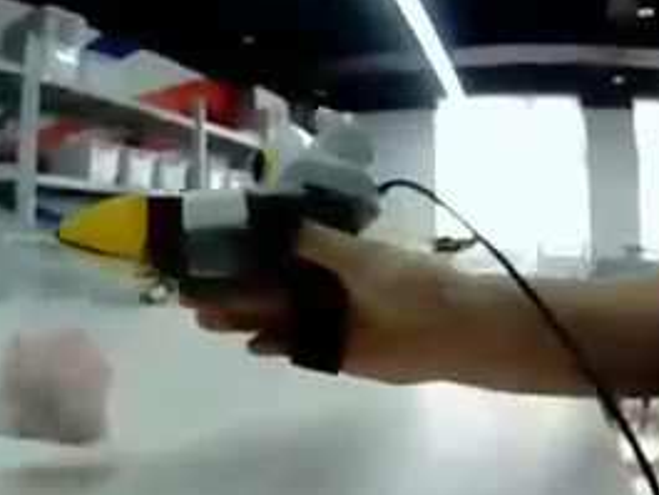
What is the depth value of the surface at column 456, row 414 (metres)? 0.423 metres.
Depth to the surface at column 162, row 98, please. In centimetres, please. 400.0 centimetres.
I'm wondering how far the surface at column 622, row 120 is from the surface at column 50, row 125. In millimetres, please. 5140 millimetres.
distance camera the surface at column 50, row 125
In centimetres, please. 298.8 centimetres.
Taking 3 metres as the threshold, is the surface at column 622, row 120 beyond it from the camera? Yes.
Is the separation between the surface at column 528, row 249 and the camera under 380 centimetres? No.
